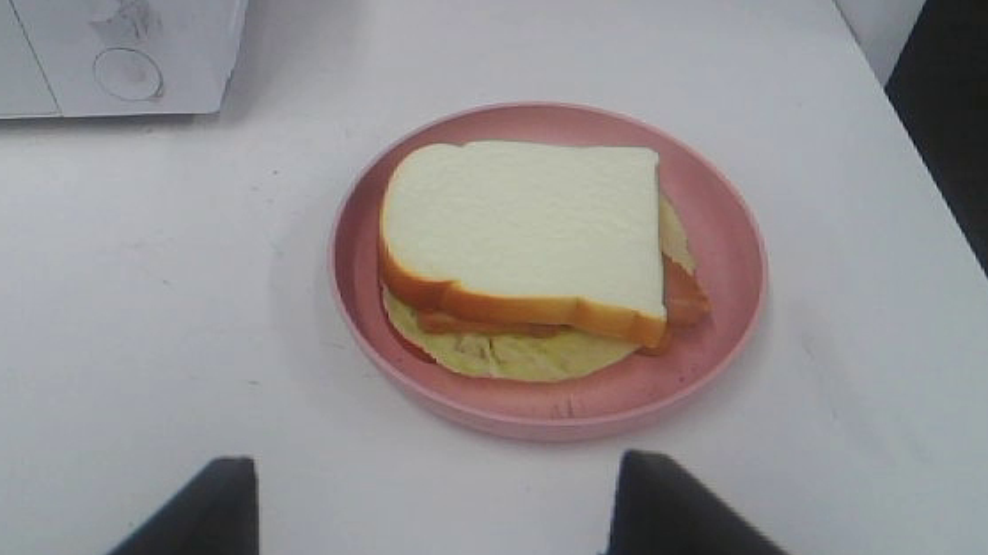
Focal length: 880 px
For the TCP to reach the microwave seen at x=13, y=7, what translation is needed in the TCP frame, in cm? Just the number. Positive means right and up and forward. Answer: [-20.9, 4.4, 38.8]
From this vantage point, how far off is the sandwich seen at x=536, y=261, in cm? Just the number. Answer: 39.6
If the hand keeps moving straight where it points, how far until the fingertips are level with the round button seen at x=126, y=73, in cm? Just the number. Answer: 40.9
Give the horizontal offset in the image from the fingertips to the round button seen at x=126, y=73. [cm] Just the number. Use signs: + is right. Answer: -16.2
